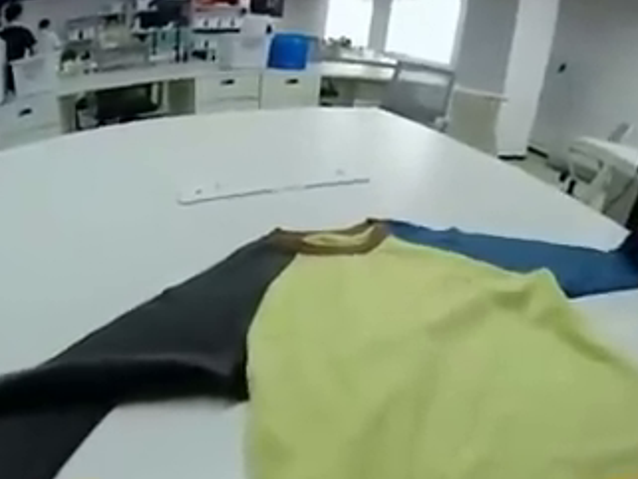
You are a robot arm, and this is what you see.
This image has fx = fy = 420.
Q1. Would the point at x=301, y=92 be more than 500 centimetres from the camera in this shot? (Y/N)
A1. N

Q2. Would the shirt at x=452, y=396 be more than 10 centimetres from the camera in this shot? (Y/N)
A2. Y

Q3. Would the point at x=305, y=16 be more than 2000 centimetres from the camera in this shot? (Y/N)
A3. N

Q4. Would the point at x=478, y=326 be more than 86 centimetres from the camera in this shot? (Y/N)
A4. N

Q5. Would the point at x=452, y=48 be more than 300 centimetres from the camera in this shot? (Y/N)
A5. Y

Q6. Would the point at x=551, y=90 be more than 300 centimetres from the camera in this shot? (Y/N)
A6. Y

